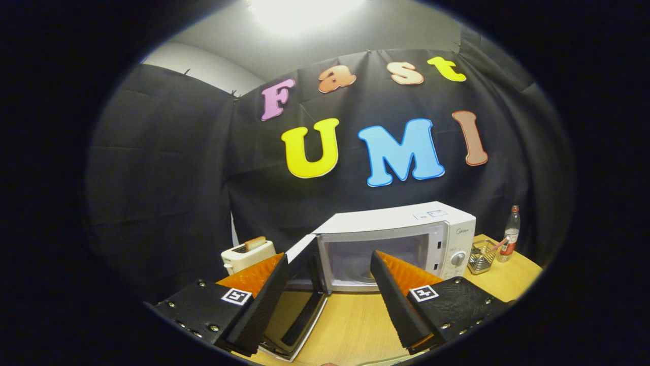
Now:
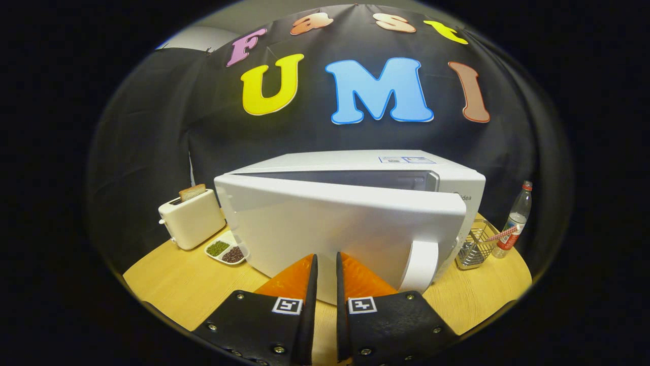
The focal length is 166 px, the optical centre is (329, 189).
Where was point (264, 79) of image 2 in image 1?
[305, 142]
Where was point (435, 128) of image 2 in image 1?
[446, 179]
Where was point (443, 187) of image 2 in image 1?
[452, 229]
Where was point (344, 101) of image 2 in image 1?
[376, 166]
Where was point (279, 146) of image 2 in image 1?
[325, 204]
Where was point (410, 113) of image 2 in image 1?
[427, 171]
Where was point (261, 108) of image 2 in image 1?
[306, 172]
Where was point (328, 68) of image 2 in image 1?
[360, 135]
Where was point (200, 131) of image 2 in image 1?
[242, 184]
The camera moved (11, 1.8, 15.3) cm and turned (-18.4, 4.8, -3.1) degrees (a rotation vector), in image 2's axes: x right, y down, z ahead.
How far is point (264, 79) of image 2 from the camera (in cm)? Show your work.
Match in image 1: (305, 142)
Lens distortion: too large to triangulate
Estimated depth ≈ 50.5 cm
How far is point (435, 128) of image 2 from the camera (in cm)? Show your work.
Match in image 1: (446, 179)
Lens distortion: too large to triangulate
Estimated depth ≈ 42.9 cm
